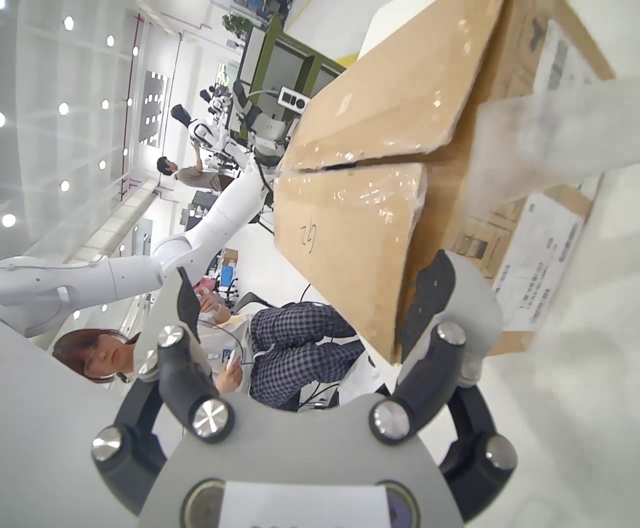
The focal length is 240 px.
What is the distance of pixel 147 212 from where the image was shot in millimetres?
5857

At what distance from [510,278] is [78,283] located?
644mm

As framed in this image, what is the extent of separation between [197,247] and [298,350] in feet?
1.716

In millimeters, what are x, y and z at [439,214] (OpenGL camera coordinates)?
(72, 22, -131)

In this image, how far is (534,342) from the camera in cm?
19.7

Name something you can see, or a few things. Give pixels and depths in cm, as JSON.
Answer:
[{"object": "box", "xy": [349, 225], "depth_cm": 18.6}]

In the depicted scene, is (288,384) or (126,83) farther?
(126,83)

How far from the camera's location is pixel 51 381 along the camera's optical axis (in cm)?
28.3

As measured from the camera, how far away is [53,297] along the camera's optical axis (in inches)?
16.03

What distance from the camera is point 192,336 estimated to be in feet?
0.276

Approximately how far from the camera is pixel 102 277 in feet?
1.499

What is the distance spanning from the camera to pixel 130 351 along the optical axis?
0.839 meters

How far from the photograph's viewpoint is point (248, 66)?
1.575 m

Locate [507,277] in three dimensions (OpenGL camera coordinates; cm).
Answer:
(14.2, -1.6, -16.4)

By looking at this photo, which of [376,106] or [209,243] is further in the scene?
[209,243]

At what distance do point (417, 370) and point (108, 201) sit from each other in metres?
7.776

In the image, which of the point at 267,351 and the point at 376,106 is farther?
the point at 267,351

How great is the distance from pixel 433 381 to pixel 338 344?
87.2cm
